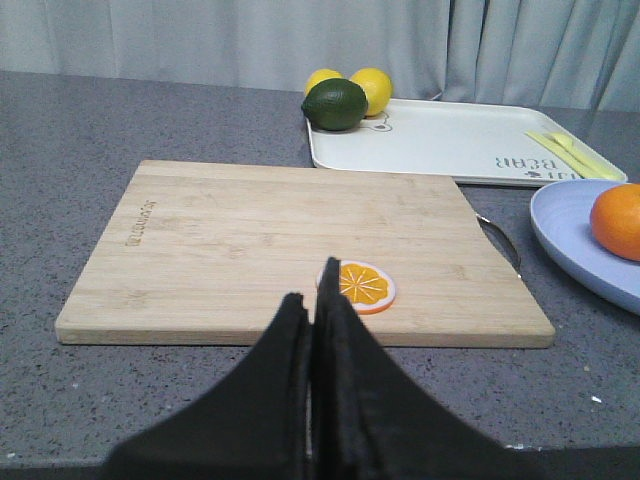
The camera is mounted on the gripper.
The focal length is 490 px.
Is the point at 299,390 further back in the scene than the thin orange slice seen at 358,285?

no

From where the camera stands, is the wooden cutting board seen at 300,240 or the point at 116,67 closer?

the wooden cutting board seen at 300,240

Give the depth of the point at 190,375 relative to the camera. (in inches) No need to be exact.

12 in

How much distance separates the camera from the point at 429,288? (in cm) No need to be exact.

37 cm

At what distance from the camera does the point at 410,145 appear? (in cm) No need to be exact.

64 cm

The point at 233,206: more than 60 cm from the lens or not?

no

